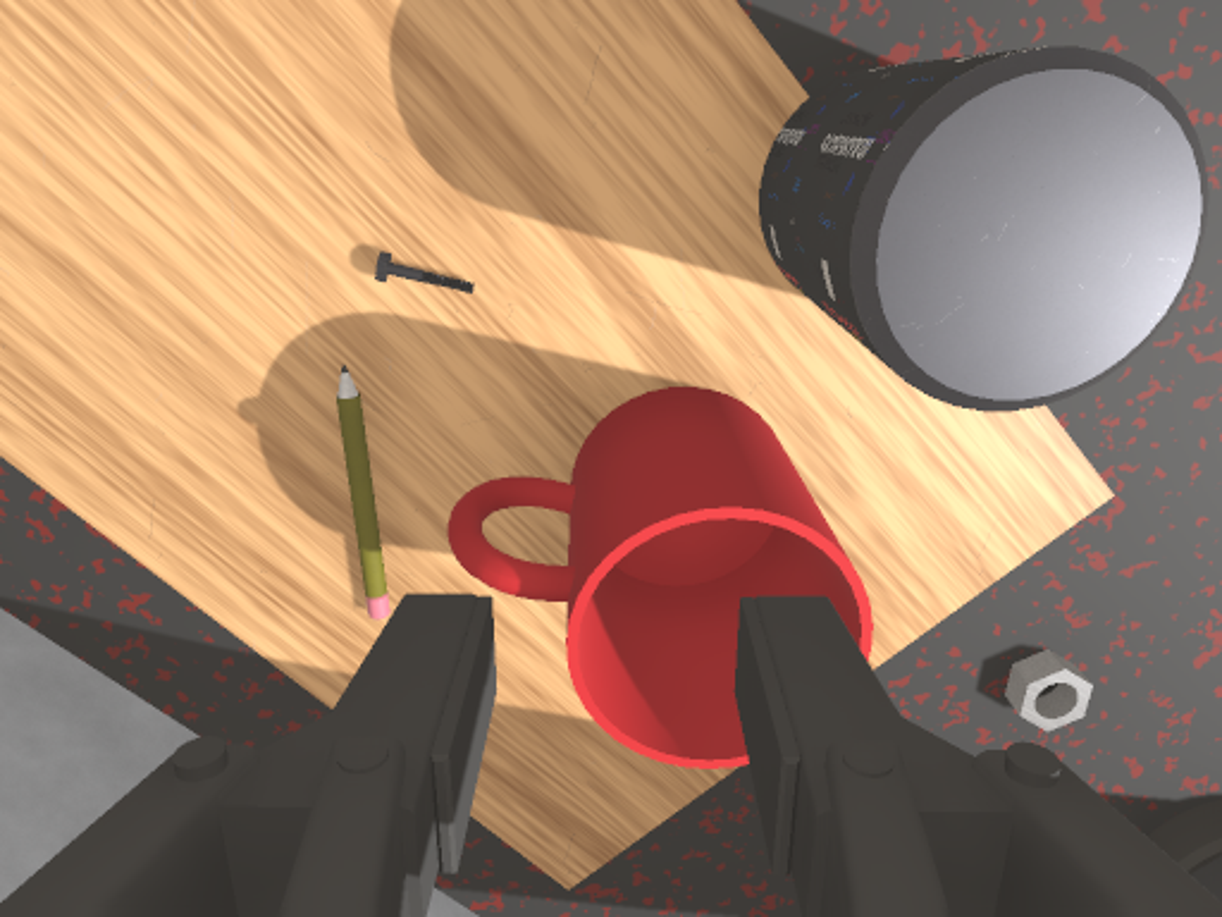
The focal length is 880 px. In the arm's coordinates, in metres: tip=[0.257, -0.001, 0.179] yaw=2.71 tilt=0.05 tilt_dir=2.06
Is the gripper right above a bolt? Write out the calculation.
Bolt: at (416, 275)
Going straight down, the gripper lands at: (594, 320)
Error right in the picture ≈ -0.056 m
Error up in the picture ≈ 0.016 m
Picture right, in the arm's axes = (cos(yaw), sin(yaw)) = (cos(2.71), sin(2.71)) = (-0.908, 0.418)
Picture up, in the arm's axes = (-sin(yaw), cos(yaw)) = (-0.418, -0.908)
Move = error right × picture right + error up × picture up = -0.056 × (-0.908, 0.418) + 0.016 × (-0.418, -0.908) = (0.044, -0.038) m
Target = tip + move = (0.257, -0.001) + (0.044, -0.038) = (0.301, -0.039) m
Distance to move = √(0.044² + (-0.038)²) = 0.058 m
Lined up (within 0.02 m)? 0.058 ≥ 0.02, so no
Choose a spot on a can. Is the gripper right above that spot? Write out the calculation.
Can: at (991, 218)
Going straight down, the gripper lands at: (594, 320)
Error right in the picture ≈ 0.078 m
Error up in the picture ≈ 0.046 m
Picture right, in the arm's axes = (cos(yaw), sin(yaw)) = (cos(2.71), sin(2.71)) = (-0.908, 0.418)
Picture up, in the arm's axes = (-sin(yaw), cos(yaw)) = (-0.418, -0.908)
Move = error right × picture right + error up × picture up = 0.078 × (-0.908, 0.418) + 0.046 × (-0.418, -0.908) = (-0.090, -0.009) m
Target = tip + move = (0.257, -0.001) + (-0.090, -0.009) = (0.167, -0.010) m
Distance to move = √((-0.090)² + (-0.009)²) = 0.090 m
Lined up (within 0.02 m)? 0.090 ≥ 0.02, so no
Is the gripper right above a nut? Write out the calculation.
Nut: at (1056, 700)
Going straight down, the gripper lands at: (594, 320)
Error right in the picture ≈ 0.184 m
Error up in the picture ≈ -0.154 m
Picture right, in the arm's axes = (cos(yaw), sin(yaw)) = (cos(2.71), sin(2.71)) = (-0.908, 0.418)
Picture up, in the arm's axes = (-sin(yaw), cos(yaw)) = (-0.418, -0.908)
Move = error right × picture right + error up × picture up = 0.184 × (-0.908, 0.418) + (-0.154) × (-0.418, -0.908) = (-0.103, 0.217) m
Target = tip + move = (0.257, -0.001) + (-0.103, 0.217) = (0.154, 0.216) m
Distance to move = √((-0.103)² + 0.217²) = 0.240 m
Lined up (within 0.02 m)? 0.240 ≥ 0.02, so no
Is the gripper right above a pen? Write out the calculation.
Pen: at (361, 495)
Going straight down, the gripper lands at: (594, 320)
Error right in the picture ≈ -0.082 m
Error up in the picture ≈ -0.060 m
Picture right, in the arm's axes = (cos(yaw), sin(yaw)) = (cos(2.71), sin(2.71)) = (-0.908, 0.418)
Picture up, in the arm's axes = (-sin(yaw), cos(yaw)) = (-0.418, -0.908)
Move = error right × picture right + error up × picture up = -0.082 × (-0.908, 0.418) + (-0.060) × (-0.418, -0.908) = (0.100, 0.020) m
Target = tip + move = (0.257, -0.001) + (0.100, 0.020) = (0.357, 0.019) m
Distance to move = √(0.100² + 0.020²) = 0.102 m
Lined up (within 0.02 m)? 0.102 ≥ 0.02, so no
